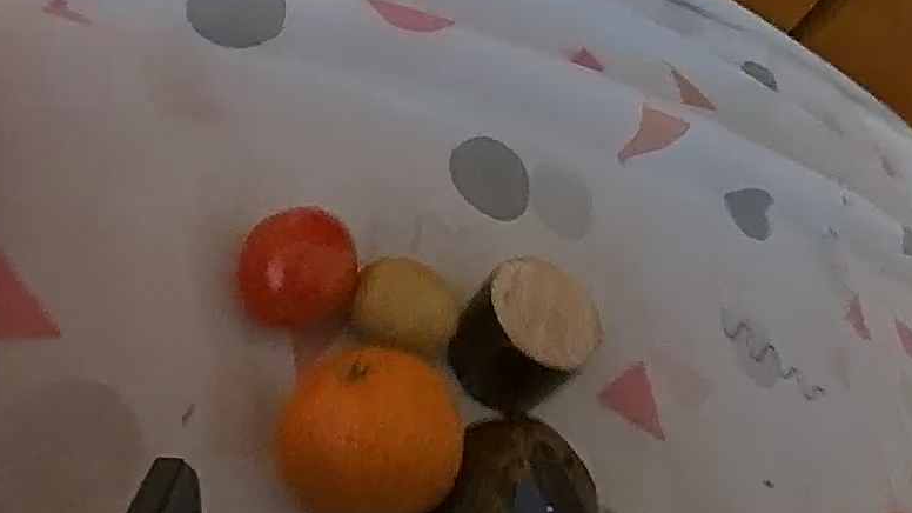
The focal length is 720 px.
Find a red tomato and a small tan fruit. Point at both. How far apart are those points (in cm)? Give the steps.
Red tomato: at (297, 266), depth ~ 16.4 cm
Small tan fruit: at (406, 304), depth ~ 17.3 cm
Offset across the image ~ 2.7 cm
Depth offset = 17.3 - 16.4 = 0.9 cm
Straight-line distance = sqrt(offset across the image**2 + depth offset**2) = sqrt(2.7**2 + 0.9**2) = 2.8 cm
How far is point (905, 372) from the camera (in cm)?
29.6
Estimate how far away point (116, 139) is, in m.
0.183
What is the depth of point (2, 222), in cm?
15.9
